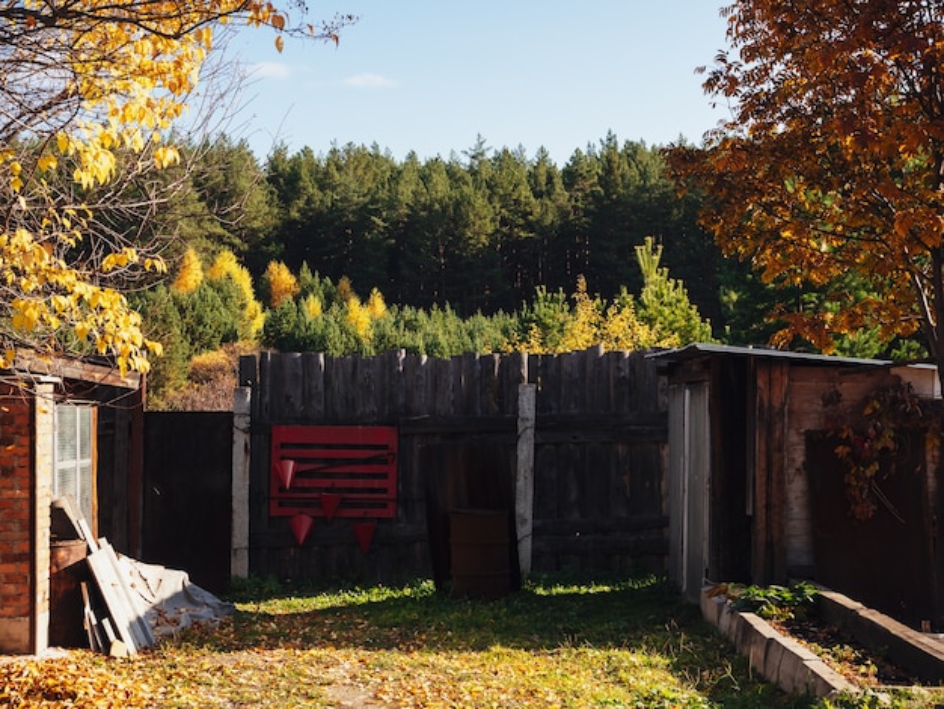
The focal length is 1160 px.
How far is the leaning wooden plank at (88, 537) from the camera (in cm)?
1023.4
